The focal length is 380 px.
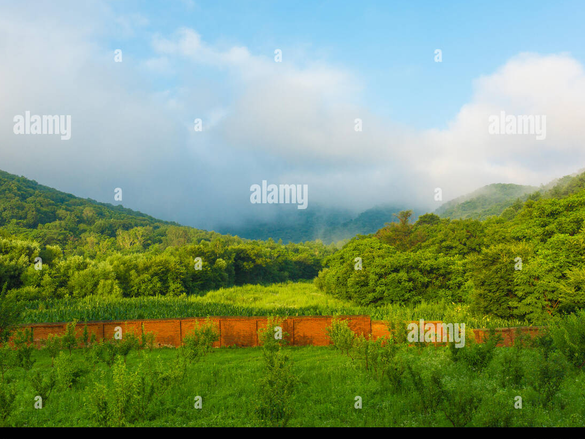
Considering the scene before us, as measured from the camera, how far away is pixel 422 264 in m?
35.8

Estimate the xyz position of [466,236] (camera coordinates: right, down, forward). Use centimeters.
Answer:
(2247, 215, 4946)

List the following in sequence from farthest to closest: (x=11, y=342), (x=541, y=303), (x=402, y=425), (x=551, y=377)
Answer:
(x=541, y=303), (x=11, y=342), (x=551, y=377), (x=402, y=425)

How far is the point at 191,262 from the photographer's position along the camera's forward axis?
198 ft

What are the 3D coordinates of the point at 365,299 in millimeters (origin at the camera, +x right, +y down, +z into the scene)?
(6997, 7724, 36529)

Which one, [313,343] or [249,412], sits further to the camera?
[313,343]

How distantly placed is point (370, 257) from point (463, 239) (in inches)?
639

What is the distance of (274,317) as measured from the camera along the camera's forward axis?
63.9 feet

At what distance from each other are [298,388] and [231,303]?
23875 millimetres

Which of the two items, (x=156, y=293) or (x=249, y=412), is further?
(x=156, y=293)

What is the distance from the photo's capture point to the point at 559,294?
21.0m

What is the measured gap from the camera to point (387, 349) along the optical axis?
37.3 ft

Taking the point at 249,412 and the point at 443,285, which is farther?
the point at 443,285

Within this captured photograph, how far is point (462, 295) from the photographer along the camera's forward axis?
113 feet

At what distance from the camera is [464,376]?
1192 centimetres

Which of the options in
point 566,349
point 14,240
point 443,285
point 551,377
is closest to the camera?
point 551,377

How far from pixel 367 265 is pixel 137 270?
3123 cm

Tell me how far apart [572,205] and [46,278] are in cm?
5175

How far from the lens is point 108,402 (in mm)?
7249

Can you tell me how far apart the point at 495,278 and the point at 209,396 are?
66.6ft

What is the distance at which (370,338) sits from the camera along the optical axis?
1392 cm

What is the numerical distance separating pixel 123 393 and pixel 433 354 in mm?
12277

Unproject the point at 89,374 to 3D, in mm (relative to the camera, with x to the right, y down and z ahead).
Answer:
(-6528, 4982, 11822)
